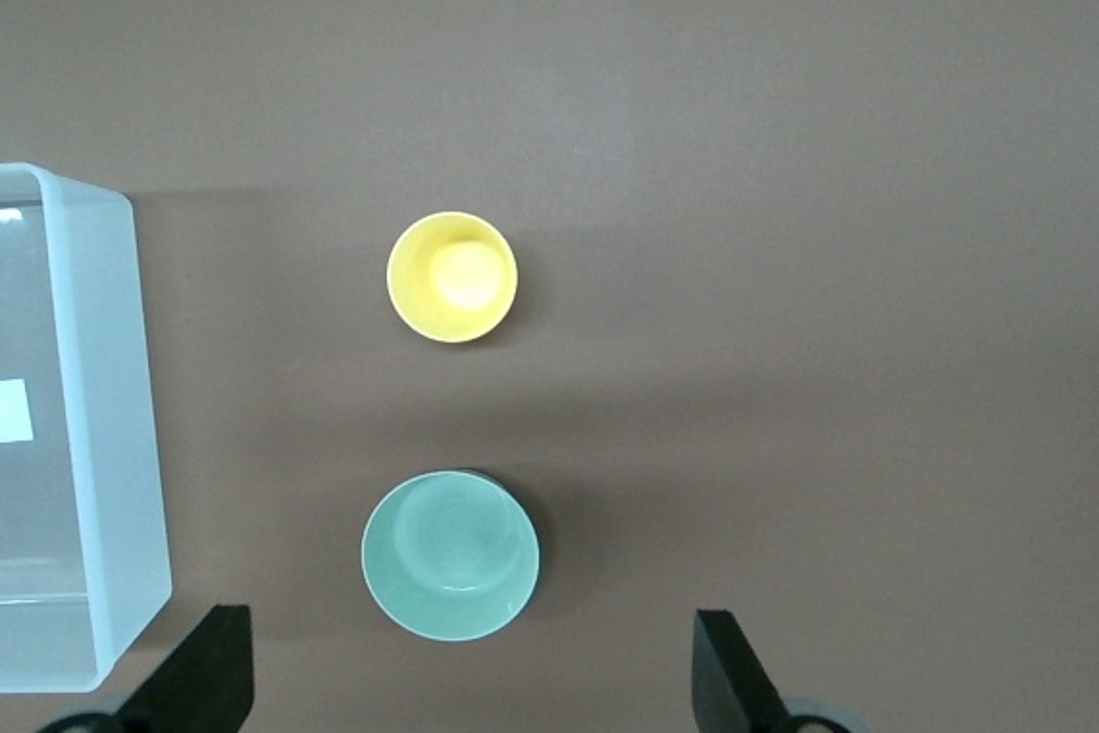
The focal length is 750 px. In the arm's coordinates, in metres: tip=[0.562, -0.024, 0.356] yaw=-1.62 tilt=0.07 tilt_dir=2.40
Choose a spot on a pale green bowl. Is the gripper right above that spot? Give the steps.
Pale green bowl: at (451, 547)
Spot straight below the gripper: (534, 352)
Error right in the picture ≈ -0.063 m
Error up in the picture ≈ -0.144 m
Picture right, in the arm's axes = (cos(yaw), sin(yaw)) = (cos(-1.62), sin(-1.62)) = (-0.049, -0.999)
Picture up, in the arm's axes = (-sin(yaw), cos(yaw)) = (0.999, -0.049)
Move = error right × picture right + error up × picture up = -0.063 × (-0.049, -0.999) + (-0.144) × (0.999, -0.049) = (-0.141, 0.070) m
Target = tip + move = (0.562, -0.024) + (-0.141, 0.070) = (0.421, 0.046) m
Distance to move = √((-0.141)² + 0.070²) = 0.157 m
Lined up (within 0.02 m)? 0.157 ≥ 0.02, so no
